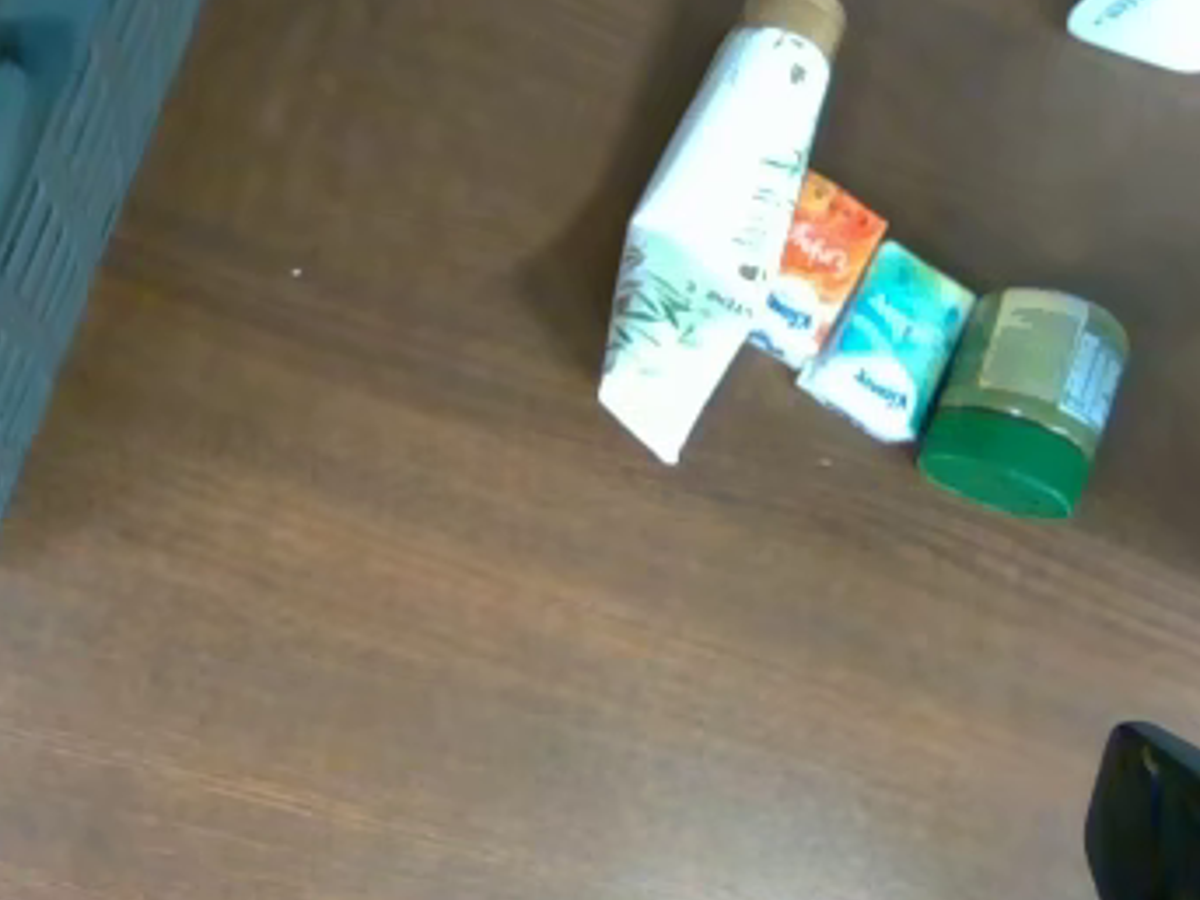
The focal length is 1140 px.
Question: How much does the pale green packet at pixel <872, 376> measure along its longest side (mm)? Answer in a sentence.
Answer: The real-world length of the pale green packet at pixel <872, 376> comes to approximately 75 mm.

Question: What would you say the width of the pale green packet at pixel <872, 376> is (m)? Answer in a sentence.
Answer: To grasp the pale green packet at pixel <872, 376>, the gripper must open about 0.049 m.

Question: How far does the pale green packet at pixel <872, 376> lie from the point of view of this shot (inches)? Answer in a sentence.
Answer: Seen from the camera, the pale green packet at pixel <872, 376> lies at a depth of 19.2 in.

